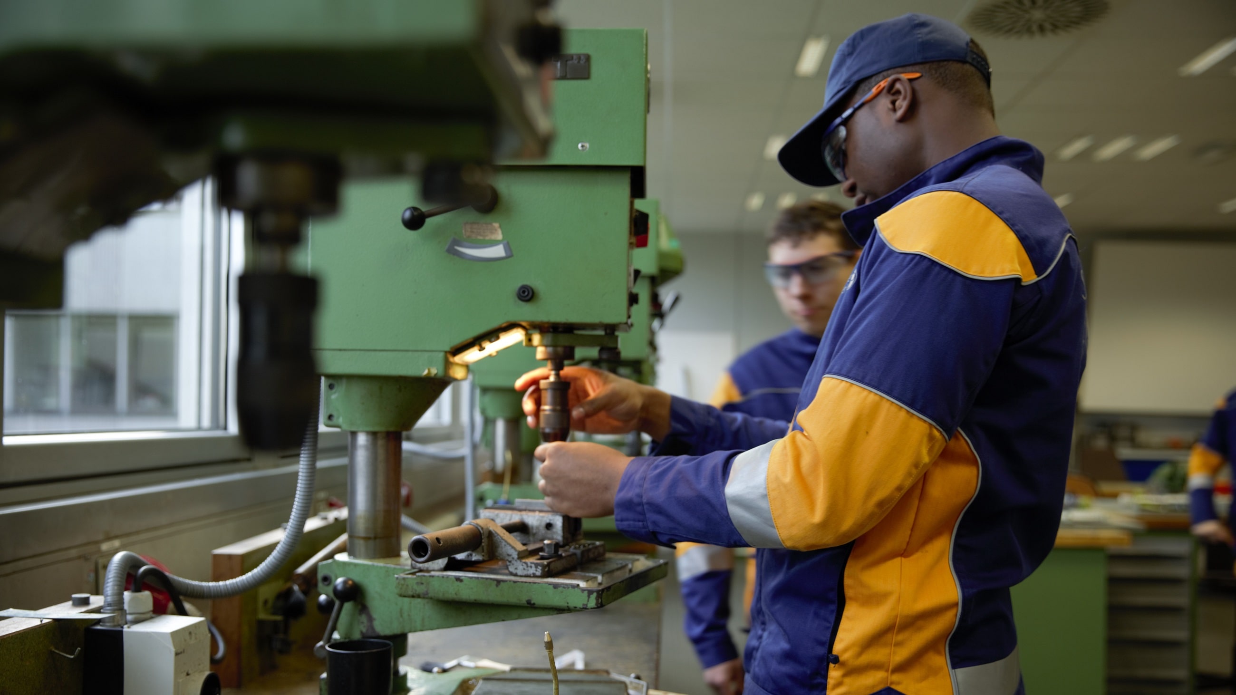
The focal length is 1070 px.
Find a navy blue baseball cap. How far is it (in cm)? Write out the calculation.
Position in the image: (863, 66)
Edges: (779, 159), (950, 21)
Apparent span = sqrt((950 - 779)**2 + (159 - 21)**2) = 220 px
Actual span ~ 27.7 cm
Distance = focal length * actual span / apparent span = 1070 * 27.7 / 220 = 134.7 cm
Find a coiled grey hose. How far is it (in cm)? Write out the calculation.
Position in the image: (236, 583)
Edges: (108, 622), (315, 476)
Apparent span = sqrt((315 - 108)**2 + (622 - 476)**2) = 253 px
Actual span ~ 33.8 cm
Distance = focal length * actual span / apparent span = 1070 * 33.8 / 253 = 142.9 cm
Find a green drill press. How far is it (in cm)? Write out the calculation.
Position in the image: (471, 317)
Edges: (397, 648), (565, 35)
Apparent span = sqrt((565 - 397)**2 + (648 - 35)**2) = 636 px
Actual span ~ 81.3 cm
Distance = focal length * actual span / apparent span = 1070 * 81.3 / 636 = 136.8 cm
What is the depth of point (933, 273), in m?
1.12
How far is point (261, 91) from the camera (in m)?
0.69
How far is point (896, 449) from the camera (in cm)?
110.8
